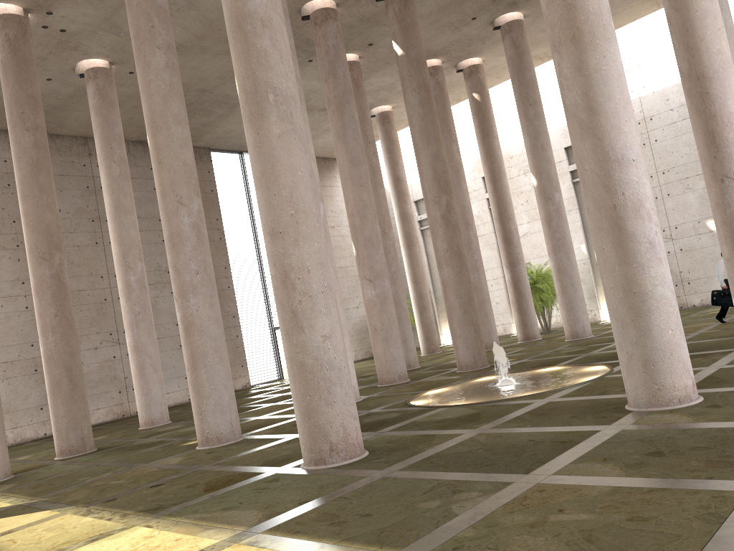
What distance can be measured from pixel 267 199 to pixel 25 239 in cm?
906

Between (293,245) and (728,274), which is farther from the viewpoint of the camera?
(728,274)

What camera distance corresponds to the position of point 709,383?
8.52m

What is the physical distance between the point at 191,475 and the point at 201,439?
2457 millimetres

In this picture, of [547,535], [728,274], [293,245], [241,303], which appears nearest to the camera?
[547,535]

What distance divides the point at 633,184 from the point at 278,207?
4.35 m

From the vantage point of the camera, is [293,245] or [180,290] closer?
[293,245]

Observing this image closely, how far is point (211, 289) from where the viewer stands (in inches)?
464

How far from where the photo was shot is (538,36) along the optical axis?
22510 millimetres

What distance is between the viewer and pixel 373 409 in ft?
40.6

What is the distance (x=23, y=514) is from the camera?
8511 millimetres

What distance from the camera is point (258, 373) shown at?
27.6m

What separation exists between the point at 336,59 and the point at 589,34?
10.4m

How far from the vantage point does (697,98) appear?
34.5 feet

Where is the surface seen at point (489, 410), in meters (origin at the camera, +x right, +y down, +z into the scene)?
(1.86, 2.06, 9.67)

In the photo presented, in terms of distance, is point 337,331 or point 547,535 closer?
point 547,535

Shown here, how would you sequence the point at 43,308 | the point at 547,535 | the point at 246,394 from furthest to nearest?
the point at 246,394 > the point at 43,308 > the point at 547,535

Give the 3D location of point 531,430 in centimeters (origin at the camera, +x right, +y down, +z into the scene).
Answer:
(198, 187, 767)

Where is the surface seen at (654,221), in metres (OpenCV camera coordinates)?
(3.47, -0.65, 7.67)

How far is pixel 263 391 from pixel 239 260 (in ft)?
23.0

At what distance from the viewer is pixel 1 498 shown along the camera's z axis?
398 inches

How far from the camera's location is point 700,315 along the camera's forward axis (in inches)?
783

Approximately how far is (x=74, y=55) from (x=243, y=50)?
11915 mm
